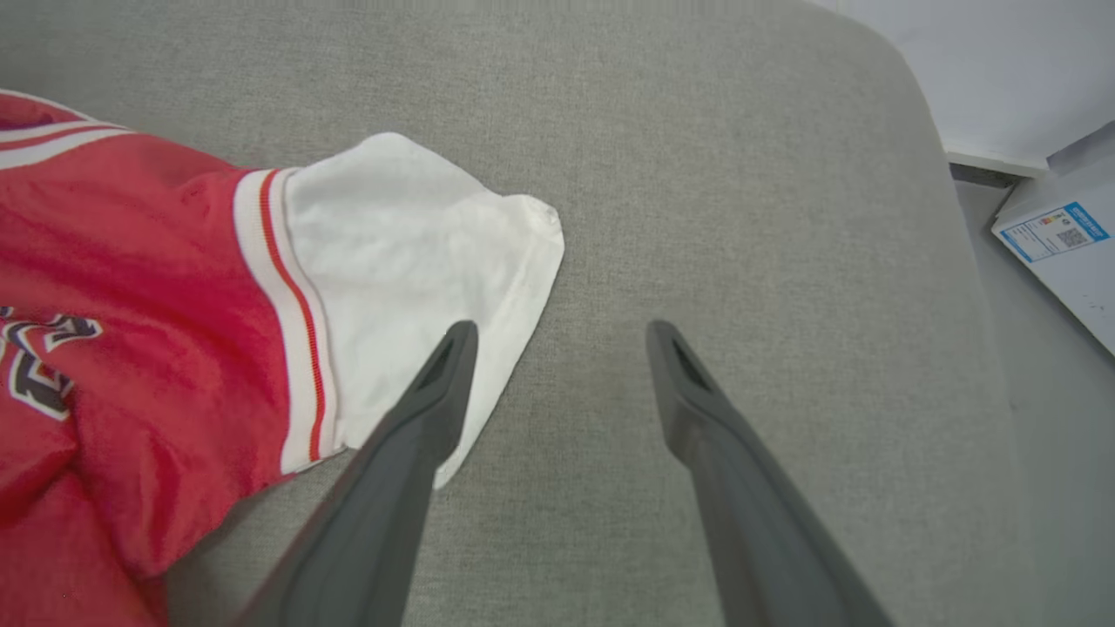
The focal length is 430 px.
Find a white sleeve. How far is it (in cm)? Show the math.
Pixel: (428, 253)
Edge pixels: (338, 408), (452, 164)
Span in the image = √((452 - 338)² + (408 - 164)²) = 269 px
True span ≈ 11.2 cm
Depth = focal length × true span / span in the image = 430 × 11.2 / 269 = 17.9 cm
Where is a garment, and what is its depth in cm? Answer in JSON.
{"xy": [233, 299], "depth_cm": 15.6}
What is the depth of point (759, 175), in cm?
23.5
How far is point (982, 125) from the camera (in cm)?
59.9
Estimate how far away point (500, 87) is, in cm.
23.1
